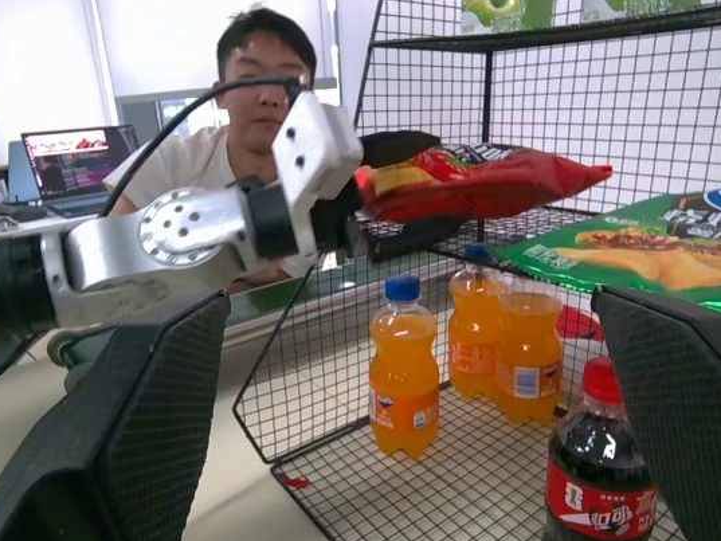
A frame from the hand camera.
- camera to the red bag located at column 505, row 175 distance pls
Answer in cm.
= 36.9
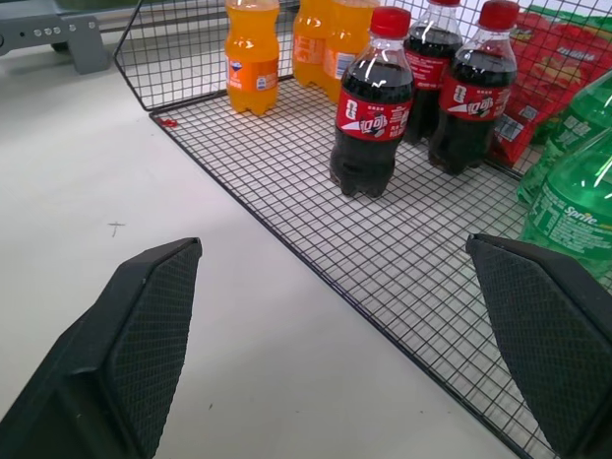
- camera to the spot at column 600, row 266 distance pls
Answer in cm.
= 24.4
